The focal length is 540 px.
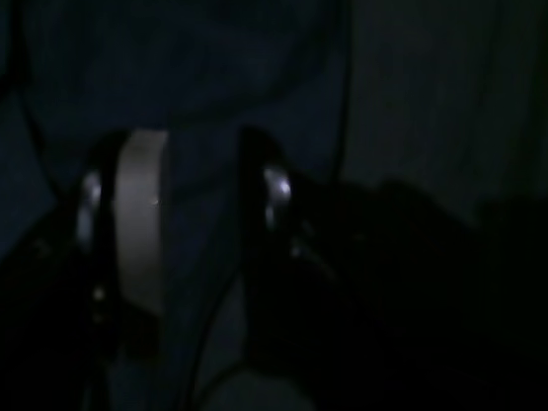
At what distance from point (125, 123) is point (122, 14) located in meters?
0.07

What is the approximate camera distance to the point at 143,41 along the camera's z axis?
1.016 feet

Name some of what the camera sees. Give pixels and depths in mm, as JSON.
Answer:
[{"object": "t-shirt", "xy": [175, 20], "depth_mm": 310}]

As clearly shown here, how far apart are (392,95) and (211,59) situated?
99 millimetres

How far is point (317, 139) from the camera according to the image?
0.921ft

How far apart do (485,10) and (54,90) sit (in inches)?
9.51

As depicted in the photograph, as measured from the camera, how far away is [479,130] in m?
0.27

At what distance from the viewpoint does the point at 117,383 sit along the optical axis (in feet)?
0.89

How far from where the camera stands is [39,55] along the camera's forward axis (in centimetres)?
32.0

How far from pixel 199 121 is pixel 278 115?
4.3 centimetres

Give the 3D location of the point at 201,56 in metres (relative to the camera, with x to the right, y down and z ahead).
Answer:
(-0.042, -0.085, 0.302)

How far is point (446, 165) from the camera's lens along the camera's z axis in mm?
270

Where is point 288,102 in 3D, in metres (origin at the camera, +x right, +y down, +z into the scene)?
(0.007, -0.055, 0.287)

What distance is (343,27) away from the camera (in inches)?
11.52

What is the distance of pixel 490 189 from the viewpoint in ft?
0.87
